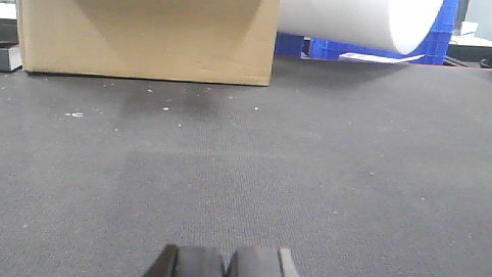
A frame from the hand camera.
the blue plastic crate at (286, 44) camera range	130.4 centimetres
